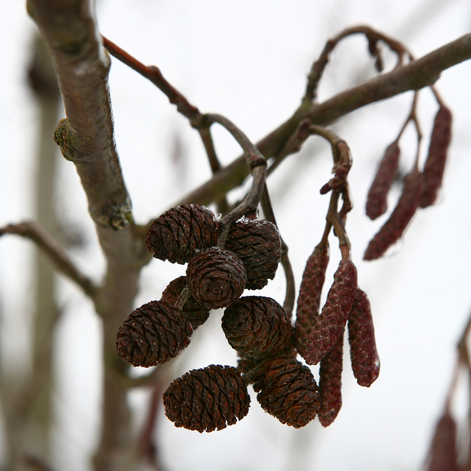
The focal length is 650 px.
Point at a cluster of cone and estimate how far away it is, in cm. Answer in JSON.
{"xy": [412, 187], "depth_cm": 18.1}
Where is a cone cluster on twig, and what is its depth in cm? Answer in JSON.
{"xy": [194, 305], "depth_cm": 13.3}
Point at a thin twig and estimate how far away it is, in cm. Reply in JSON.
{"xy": [284, 254], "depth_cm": 14.7}
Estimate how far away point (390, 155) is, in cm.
19.1
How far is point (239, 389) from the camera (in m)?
0.13
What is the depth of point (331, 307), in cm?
13.0
